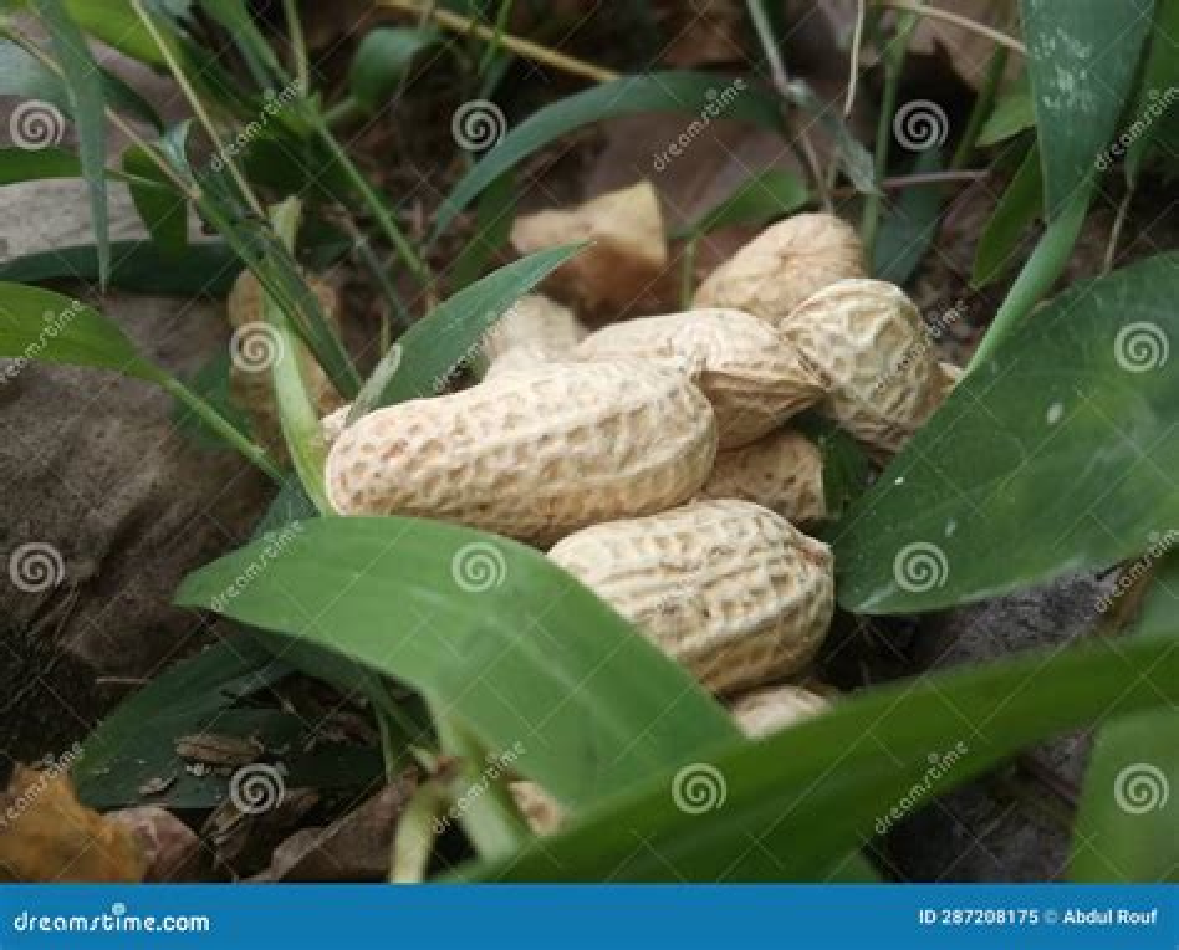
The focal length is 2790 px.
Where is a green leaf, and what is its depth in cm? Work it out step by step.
Position in the image: (481, 642)
Endpoints: (222, 558), (730, 737)
Size in pixels = sqrt((730 - 222)^2 + (737 - 558)^2) = 539 px
Physical size: about 4.7 cm
Depth = focal length * physical size / size in pixels = 2790 * 4.7 / 539 = 24.3 cm
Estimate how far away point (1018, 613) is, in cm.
28.8
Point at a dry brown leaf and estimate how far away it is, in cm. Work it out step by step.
Position in the image: (608, 254)
Endpoints: (513, 230), (667, 269)
Size in pixels = sqrt((667 - 513)^2 + (269 - 230)^2) = 159 px
Physical size: about 2.0 cm
Depth = focal length * physical size / size in pixels = 2790 * 2.0 / 159 = 35.1 cm
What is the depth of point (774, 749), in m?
0.226
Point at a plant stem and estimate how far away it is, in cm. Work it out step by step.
Position in the image: (886, 128)
Endpoints: (869, 259), (906, 16)
Size in pixels = sqrt((906 - 869)^2 + (259 - 16)^2) = 246 px
Physical size: about 3.0 cm
Depth = focal length * physical size / size in pixels = 2790 * 3.0 / 246 = 34.0 cm
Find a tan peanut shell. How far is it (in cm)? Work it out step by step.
Position in the image: (531, 451)
Endpoints: (327, 471), (715, 431)
Size in pixels = sqrt((715 - 327)^2 + (471 - 431)^2) = 390 px
Physical size: about 3.8 cm
Depth = focal length * physical size / size in pixels = 2790 * 3.8 / 390 = 27.2 cm
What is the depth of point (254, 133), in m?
0.337
